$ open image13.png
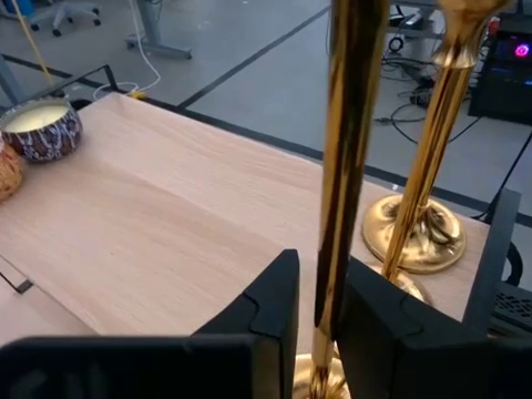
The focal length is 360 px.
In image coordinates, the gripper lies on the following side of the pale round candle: right.
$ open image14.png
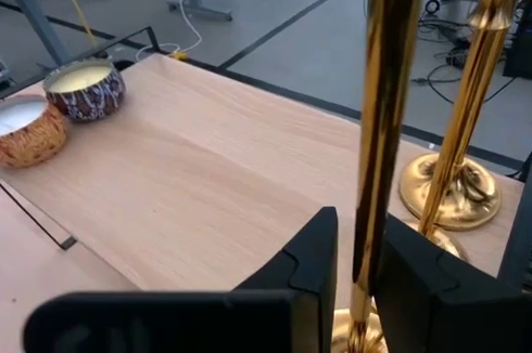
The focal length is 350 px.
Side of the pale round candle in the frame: left.
